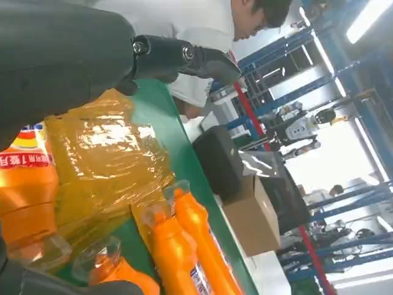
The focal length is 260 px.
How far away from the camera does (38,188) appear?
22.7 centimetres

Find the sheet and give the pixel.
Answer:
(100, 154)

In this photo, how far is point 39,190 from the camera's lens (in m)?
0.227

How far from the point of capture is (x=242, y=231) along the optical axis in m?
0.920

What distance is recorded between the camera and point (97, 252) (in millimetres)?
316

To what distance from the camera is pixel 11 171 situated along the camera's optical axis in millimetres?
209

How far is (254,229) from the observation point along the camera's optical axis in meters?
0.913

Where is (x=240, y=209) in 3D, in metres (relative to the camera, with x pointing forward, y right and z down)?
(0.908, 0.148, 0.213)

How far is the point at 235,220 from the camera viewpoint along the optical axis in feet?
3.009

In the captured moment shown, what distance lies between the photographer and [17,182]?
21.1cm
